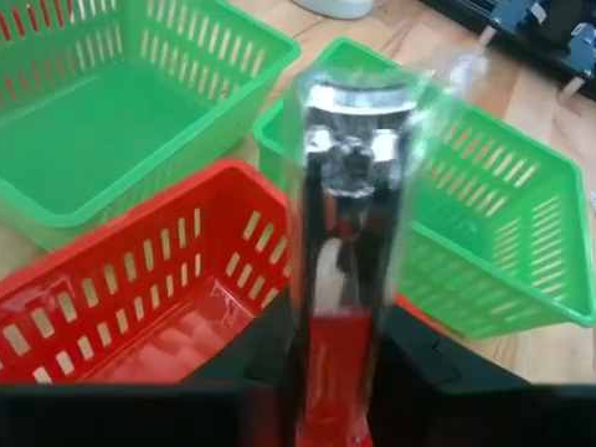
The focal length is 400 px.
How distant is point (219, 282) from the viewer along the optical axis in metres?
0.17

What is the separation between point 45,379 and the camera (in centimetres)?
12.3

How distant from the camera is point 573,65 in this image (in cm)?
42.3

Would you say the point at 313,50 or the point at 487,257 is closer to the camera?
the point at 487,257

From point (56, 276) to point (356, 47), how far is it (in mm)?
196

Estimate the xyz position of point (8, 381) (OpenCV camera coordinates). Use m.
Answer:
(-0.079, 0.043, 0.107)

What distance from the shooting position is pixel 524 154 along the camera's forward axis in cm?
22.6

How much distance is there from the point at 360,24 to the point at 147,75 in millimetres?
227

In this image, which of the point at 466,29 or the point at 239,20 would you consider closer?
the point at 239,20

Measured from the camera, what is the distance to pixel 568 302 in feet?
0.54

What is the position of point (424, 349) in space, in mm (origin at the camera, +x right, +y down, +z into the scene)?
(22, 22, 68)

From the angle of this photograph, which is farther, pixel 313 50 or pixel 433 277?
pixel 313 50

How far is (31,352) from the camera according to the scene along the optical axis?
4.36 inches

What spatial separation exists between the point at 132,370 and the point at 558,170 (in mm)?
230

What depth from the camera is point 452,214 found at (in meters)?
0.25

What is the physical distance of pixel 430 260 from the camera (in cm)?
17.9

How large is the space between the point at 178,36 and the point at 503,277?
0.20 meters
